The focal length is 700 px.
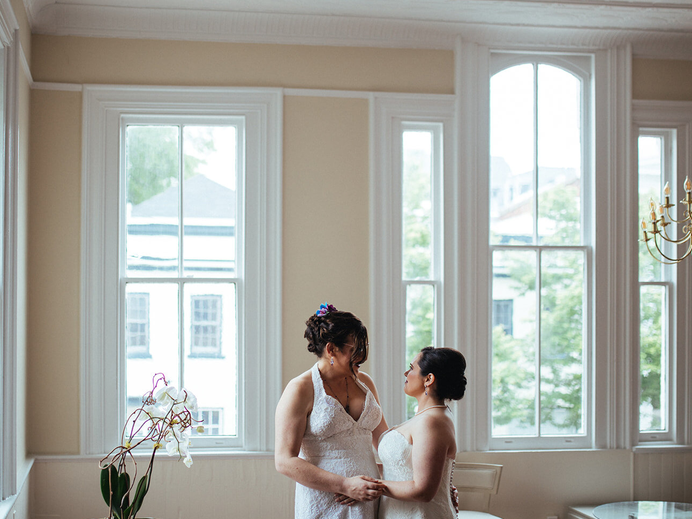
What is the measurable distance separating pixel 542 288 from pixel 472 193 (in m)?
0.80

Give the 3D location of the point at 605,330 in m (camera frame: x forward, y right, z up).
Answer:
(4.51, 1.68, -0.46)

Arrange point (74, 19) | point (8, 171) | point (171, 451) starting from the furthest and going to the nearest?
point (74, 19), point (8, 171), point (171, 451)

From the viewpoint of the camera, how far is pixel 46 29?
415cm

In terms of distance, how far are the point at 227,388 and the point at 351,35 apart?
2318 mm

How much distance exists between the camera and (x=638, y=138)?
461 cm

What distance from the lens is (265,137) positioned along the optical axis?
4303mm

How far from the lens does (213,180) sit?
4383 millimetres

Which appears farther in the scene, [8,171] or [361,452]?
[8,171]

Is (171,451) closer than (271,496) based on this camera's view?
Yes

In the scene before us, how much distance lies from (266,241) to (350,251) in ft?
1.70

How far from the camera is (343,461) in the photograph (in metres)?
2.72

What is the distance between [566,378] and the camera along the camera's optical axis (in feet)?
15.0

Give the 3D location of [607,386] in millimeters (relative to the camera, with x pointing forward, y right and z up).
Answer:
(4504, 1694, -825)

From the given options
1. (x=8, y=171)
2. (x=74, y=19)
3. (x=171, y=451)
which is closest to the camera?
(x=171, y=451)

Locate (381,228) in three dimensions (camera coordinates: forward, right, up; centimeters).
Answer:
(437, 22, 19)

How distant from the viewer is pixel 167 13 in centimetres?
419

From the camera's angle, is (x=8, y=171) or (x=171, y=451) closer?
(x=171, y=451)

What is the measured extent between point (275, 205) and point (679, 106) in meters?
2.74

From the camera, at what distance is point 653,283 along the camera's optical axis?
4594mm

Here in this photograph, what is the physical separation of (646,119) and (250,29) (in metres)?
2.63

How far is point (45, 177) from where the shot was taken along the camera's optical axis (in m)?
4.17

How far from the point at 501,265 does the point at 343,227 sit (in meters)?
1.08
